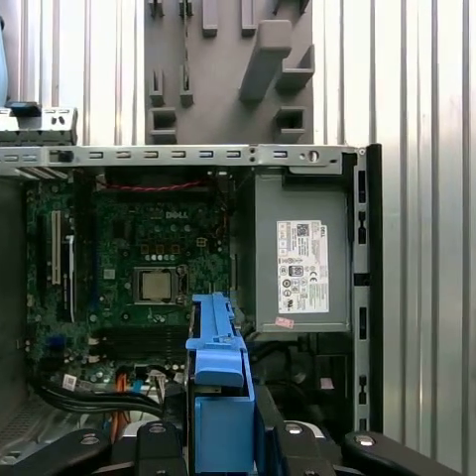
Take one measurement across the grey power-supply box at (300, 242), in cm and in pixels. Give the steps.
Actual size ≈ 12.9 cm
Edge pixels: (296, 331), (304, 176)
Apparent size = sqrt((304 - 296)^2 + (331 - 176)^2) = 155 px
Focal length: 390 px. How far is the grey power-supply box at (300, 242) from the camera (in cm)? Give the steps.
Depth = focal length * actual size / apparent size = 390 * 12.9 / 155 = 32.5 cm
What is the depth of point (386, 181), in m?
0.489
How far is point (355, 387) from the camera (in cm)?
32.1
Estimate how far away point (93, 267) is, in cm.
45.8
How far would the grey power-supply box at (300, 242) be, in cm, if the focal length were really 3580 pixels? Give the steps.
Depth = focal length * actual size / apparent size = 3580 * 12.9 / 155 = 297.9 cm
